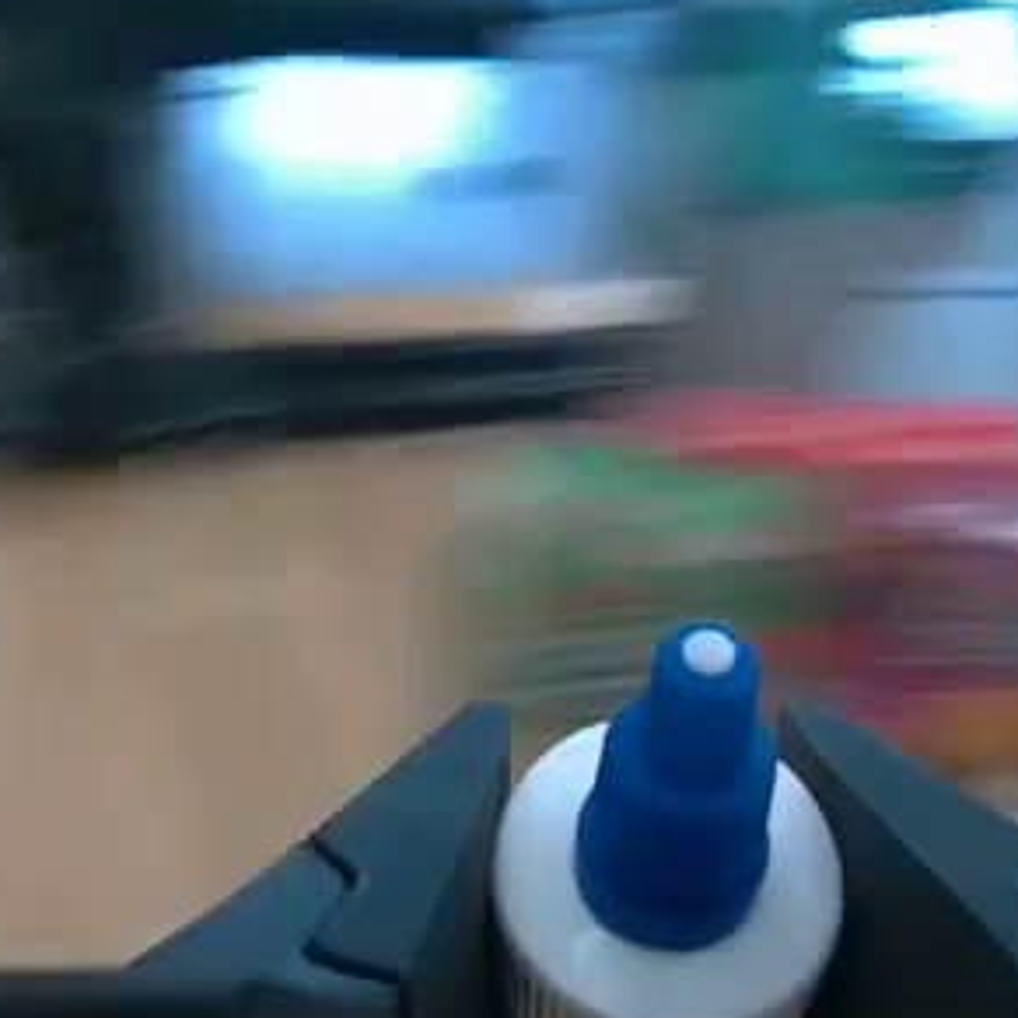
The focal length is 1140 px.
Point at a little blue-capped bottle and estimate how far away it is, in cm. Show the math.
Pixel: (666, 862)
Opposite edges: (495, 897), (841, 897)
Apparent size = 841 - 495 = 346 px
Physical size ~ 2.5 cm
Distance = focal length * physical size / apparent size = 1140 * 2.5 / 346 = 8.2 cm
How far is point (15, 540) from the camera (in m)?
0.459
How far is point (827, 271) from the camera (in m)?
0.420
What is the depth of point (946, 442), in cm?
35.7
